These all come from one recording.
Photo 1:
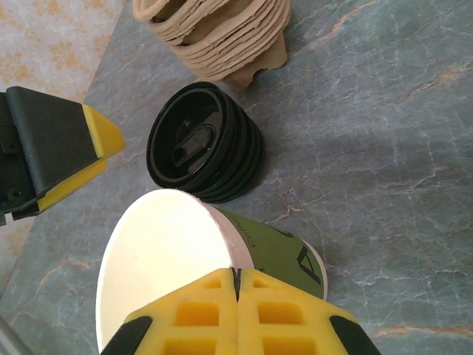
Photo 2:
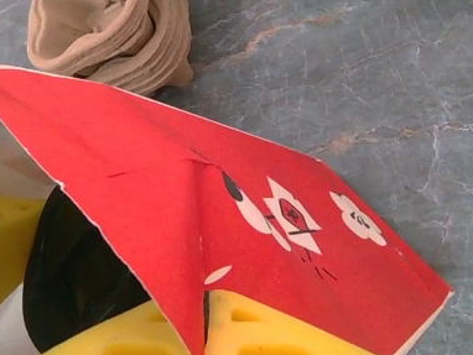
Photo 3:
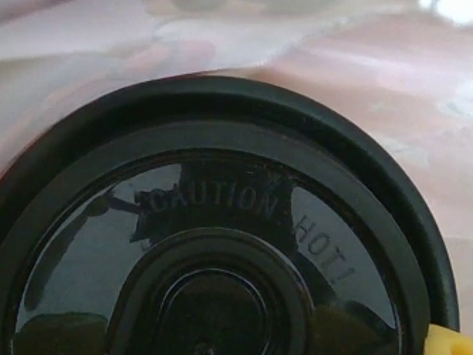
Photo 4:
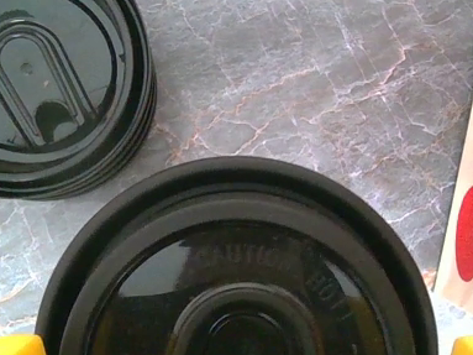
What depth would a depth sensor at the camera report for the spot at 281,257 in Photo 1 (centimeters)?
approx. 13 cm
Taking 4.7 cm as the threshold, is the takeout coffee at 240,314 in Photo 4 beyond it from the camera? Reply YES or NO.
YES
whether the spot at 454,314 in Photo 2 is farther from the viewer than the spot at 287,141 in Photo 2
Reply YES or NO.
NO
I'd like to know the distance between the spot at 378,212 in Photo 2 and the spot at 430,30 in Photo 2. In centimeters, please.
approx. 13 cm
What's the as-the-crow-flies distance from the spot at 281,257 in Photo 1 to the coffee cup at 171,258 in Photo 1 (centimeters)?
approx. 6 cm
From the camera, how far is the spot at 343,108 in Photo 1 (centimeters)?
approx. 24 cm
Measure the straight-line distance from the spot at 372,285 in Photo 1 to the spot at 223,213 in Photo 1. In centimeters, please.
approx. 13 cm
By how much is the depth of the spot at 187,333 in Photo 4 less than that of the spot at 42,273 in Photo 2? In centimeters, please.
7 cm
